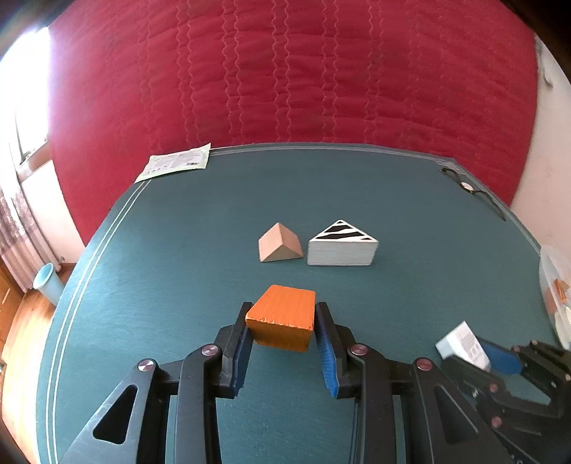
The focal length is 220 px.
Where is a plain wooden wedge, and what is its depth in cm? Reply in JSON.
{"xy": [280, 243], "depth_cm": 18.5}
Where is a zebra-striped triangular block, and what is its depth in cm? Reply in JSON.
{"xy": [340, 245], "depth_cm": 17.4}
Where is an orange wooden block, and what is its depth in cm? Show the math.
Pixel: (283, 315)
Endpoints: (247, 311), (314, 323)
Apparent span = sqrt((314 - 247)^2 + (323 - 311)^2) = 68 px
True span ≈ 3.1 cm
Distance from the camera = focal length * true span / apparent span = 220 * 3.1 / 68 = 10.0 cm
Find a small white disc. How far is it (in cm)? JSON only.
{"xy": [468, 187], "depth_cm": 31.9}
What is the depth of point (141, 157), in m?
0.411
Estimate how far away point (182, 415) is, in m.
0.045
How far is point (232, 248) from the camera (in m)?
0.210
